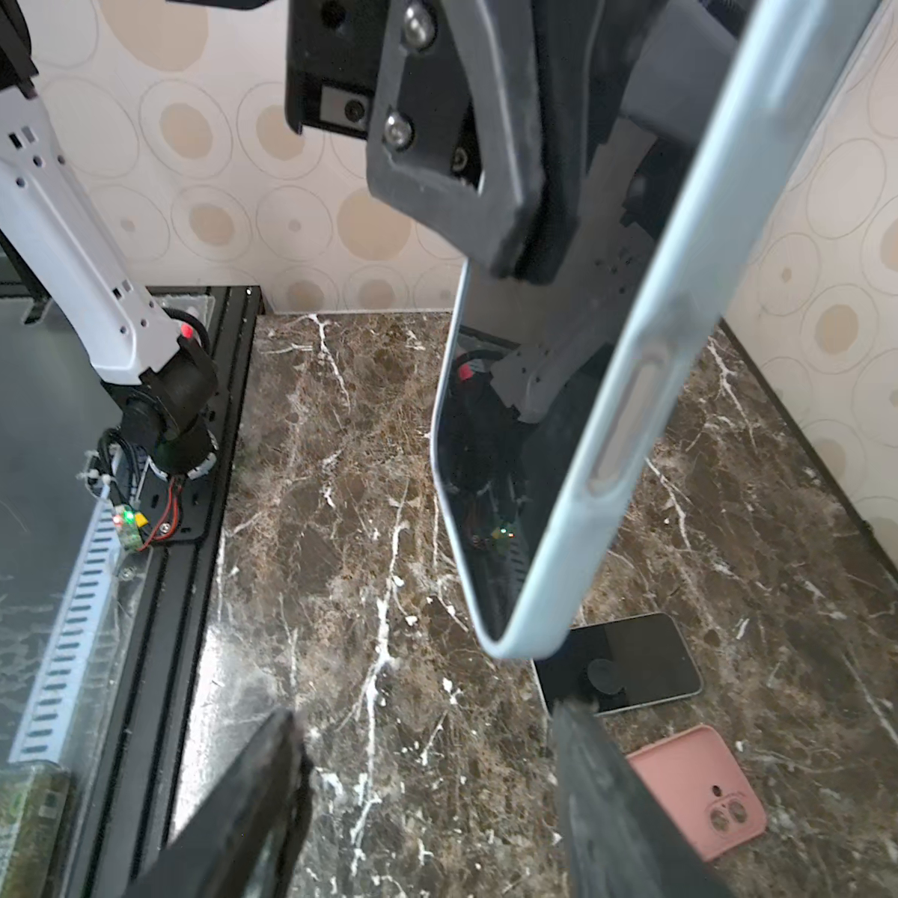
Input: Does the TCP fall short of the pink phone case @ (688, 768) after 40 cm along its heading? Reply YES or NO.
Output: NO
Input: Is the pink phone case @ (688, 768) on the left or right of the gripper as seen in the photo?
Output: That's right.
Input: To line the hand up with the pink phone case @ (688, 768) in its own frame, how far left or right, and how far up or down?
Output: It's 21.8 cm to the right and 32.0 cm down in the gripper's frame.
